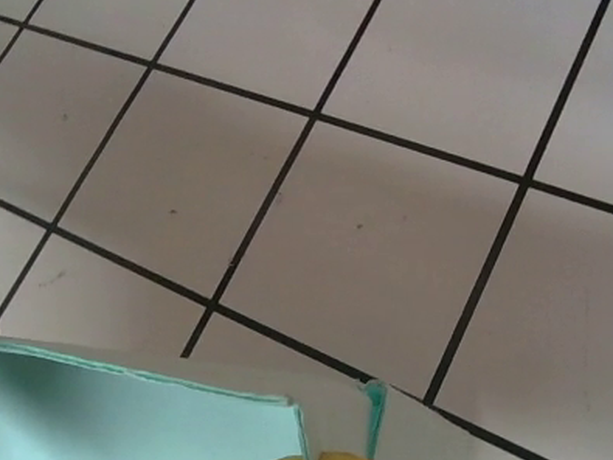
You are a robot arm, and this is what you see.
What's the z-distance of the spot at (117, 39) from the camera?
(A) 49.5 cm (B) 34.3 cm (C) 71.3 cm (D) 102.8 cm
(B) 34.3 cm
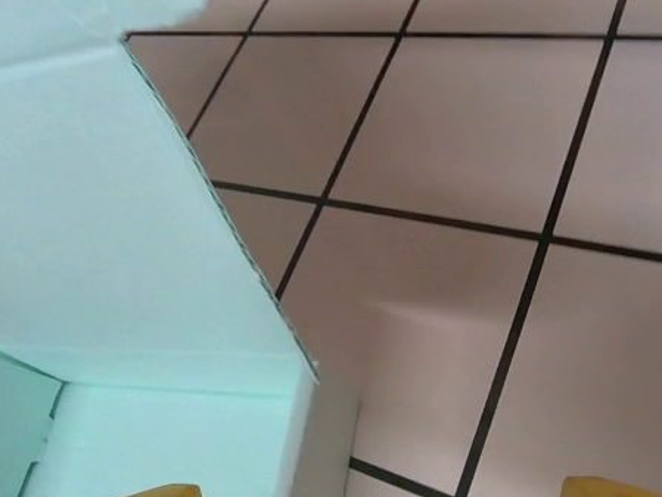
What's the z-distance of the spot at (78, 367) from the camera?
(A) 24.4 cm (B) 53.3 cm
(A) 24.4 cm
